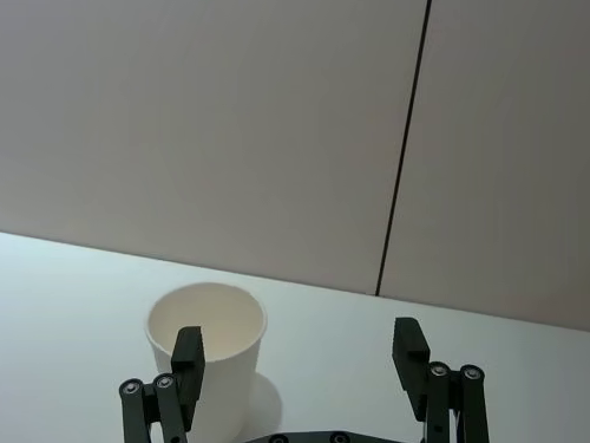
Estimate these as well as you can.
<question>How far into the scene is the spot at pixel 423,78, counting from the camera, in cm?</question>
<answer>43.5</answer>
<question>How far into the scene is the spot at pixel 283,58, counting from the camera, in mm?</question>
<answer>448</answer>
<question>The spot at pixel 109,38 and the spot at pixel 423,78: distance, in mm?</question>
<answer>319</answer>
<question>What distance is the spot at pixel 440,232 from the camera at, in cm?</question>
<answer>50.8</answer>
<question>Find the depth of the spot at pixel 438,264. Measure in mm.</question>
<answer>528</answer>
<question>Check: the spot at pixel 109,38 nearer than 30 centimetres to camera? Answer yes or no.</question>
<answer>no</answer>
